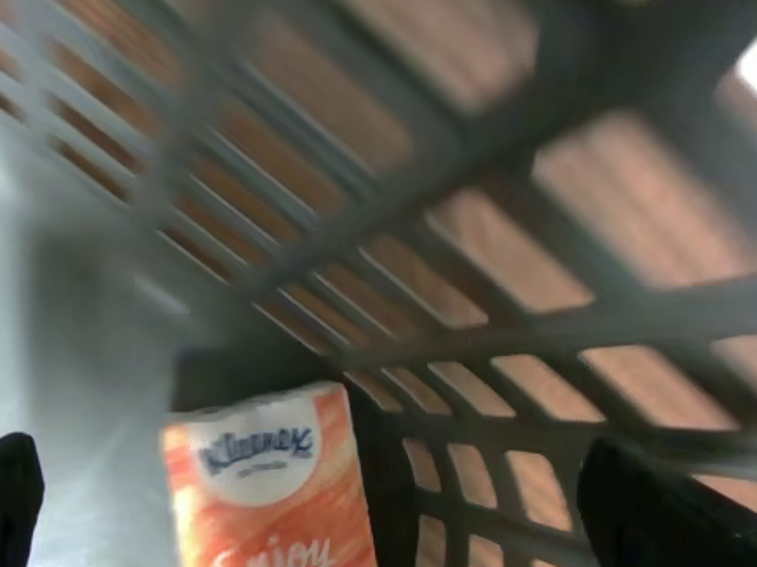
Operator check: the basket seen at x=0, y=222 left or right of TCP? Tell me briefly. That's left.
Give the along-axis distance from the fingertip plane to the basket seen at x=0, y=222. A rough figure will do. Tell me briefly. I'd say 8 centimeters.
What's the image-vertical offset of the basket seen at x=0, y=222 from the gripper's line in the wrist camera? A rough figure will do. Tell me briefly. Target offset 1 centimeter up.
